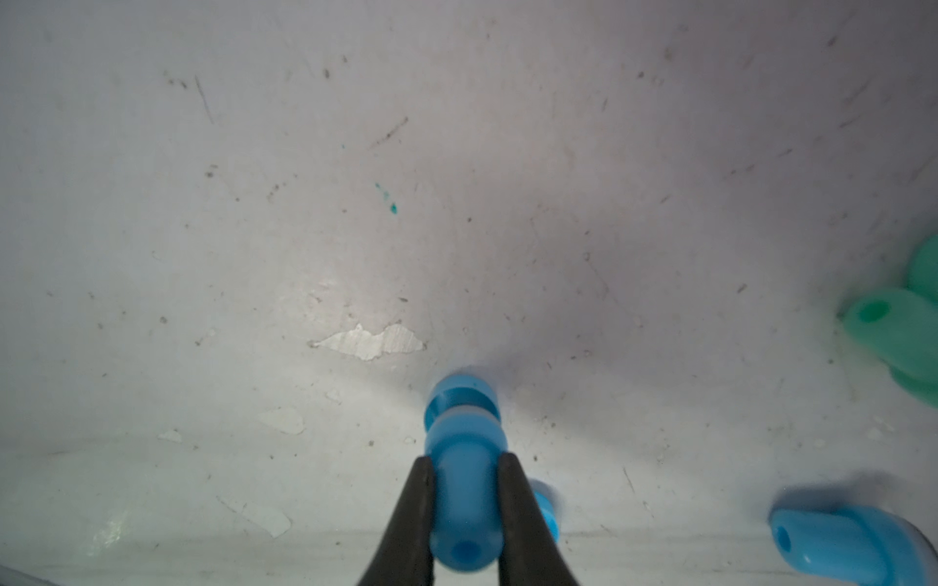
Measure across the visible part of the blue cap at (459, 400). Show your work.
True size ~ 2.4 cm
Opposite edges: (428, 403), (496, 398)
Size in the image = sqrt((496 - 428)**2 + (403 - 398)**2) = 68 px
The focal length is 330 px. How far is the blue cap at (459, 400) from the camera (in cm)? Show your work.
Depth = focal length * true size / size in the image = 330 * 2.4 / 68 = 11.6 cm
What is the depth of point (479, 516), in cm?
7.5
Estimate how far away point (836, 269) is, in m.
0.104
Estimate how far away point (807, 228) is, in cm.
10.1
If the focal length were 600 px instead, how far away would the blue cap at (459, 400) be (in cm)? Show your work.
Depth = focal length * true size / size in the image = 600 * 2.4 / 68 = 21.2 cm
